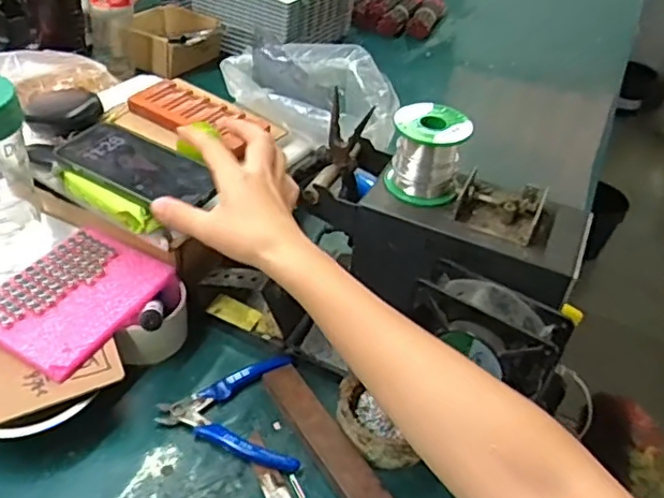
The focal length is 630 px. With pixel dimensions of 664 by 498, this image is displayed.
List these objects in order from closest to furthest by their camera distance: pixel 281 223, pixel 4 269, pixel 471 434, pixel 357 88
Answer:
pixel 471 434 → pixel 281 223 → pixel 4 269 → pixel 357 88

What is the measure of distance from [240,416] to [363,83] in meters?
0.387

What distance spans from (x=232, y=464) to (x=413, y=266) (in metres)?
0.225

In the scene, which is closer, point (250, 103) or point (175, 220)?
point (175, 220)

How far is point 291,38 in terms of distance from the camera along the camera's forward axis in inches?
45.11

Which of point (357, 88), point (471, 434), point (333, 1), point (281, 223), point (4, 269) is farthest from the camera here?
point (333, 1)

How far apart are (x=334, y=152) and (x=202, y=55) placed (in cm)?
60.2

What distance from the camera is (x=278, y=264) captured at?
443 mm

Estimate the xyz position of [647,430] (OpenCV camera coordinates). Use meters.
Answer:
(0.473, 0.273, 0.969)

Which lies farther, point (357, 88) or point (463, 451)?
point (357, 88)

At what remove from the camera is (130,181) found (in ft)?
1.781

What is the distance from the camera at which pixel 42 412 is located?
46.6 centimetres

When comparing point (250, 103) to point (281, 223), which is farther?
point (250, 103)

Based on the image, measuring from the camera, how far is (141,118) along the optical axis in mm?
681

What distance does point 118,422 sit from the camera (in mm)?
518

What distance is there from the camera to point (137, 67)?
102.5 cm

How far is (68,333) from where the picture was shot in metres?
0.503

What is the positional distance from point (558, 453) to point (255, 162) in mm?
300

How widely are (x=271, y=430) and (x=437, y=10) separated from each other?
125.9cm

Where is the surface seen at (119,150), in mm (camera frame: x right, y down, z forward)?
(-199, -92, 577)

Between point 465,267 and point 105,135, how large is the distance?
35.8cm

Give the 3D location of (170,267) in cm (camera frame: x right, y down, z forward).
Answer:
(-14.9, 1.7, 56.9)

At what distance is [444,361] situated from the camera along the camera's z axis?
0.392 metres
